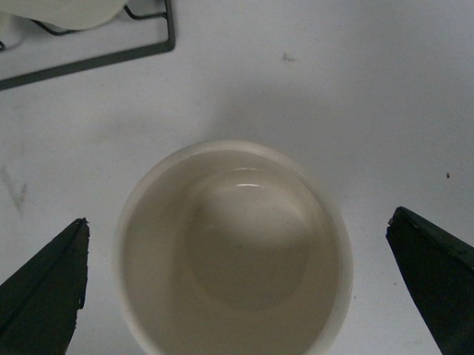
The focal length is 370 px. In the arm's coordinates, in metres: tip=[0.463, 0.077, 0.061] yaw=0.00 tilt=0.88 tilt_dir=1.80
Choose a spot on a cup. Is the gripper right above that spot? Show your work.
Cup: at (234, 260)
Where the gripper would land: (261, 243)
Gap right in the picture ≈ -0.016 m
Gap up in the picture ≈ -0.011 m
Picture right, in the arm's axes = (cos(yaw), sin(yaw)) = (cos(0.00), sin(0.00)) = (1.000, 0.000)
Picture up, in the arm's axes = (-sin(yaw), cos(yaw)) = (0.000, 1.000)
Move = gap right × picture right + gap up × picture up = -0.016 × (1.000, 0.000) + (-0.011) × (0.000, 1.000) = (-0.016, -0.011) m
New position = tip + move = (0.463, 0.077) + (-0.016, -0.011) = (0.447, 0.066) m
Length of the move = √((-0.016)² + (-0.011)²) = 0.019 m
Lined up (within 0.02 m)? 0.019 < 0.02, so yes
